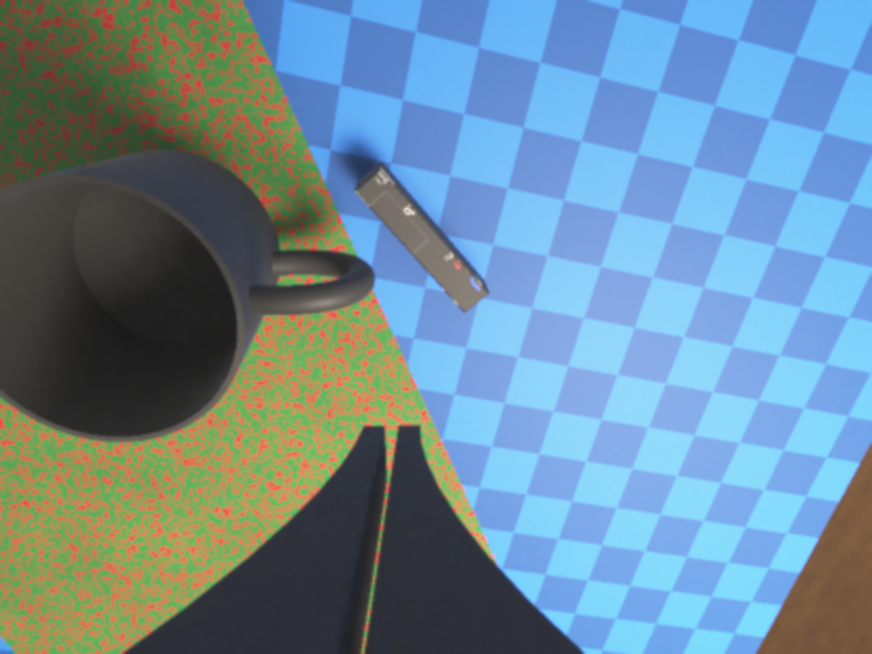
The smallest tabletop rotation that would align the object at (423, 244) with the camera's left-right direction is 50°.
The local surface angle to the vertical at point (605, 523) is 90°.
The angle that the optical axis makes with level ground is 68°.
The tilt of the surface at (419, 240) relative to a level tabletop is 0°.
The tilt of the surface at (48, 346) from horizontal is 89°.
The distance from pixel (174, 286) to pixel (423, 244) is 10.5 cm.
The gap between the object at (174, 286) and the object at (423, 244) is 1.6 cm.
